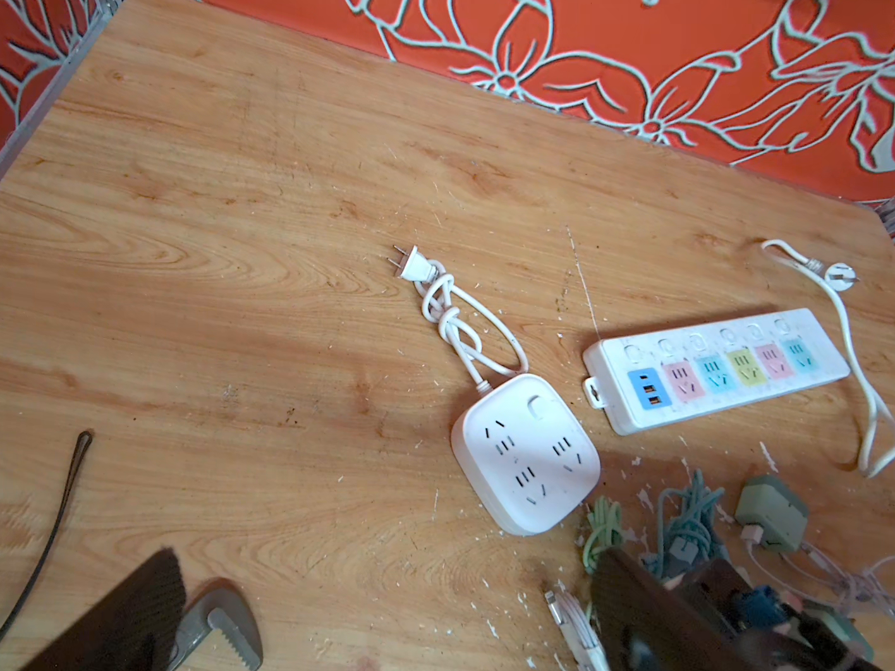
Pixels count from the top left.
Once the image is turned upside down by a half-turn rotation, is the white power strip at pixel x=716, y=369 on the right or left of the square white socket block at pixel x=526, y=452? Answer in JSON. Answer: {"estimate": "left"}
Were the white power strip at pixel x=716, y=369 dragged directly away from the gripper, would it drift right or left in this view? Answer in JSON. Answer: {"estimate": "right"}
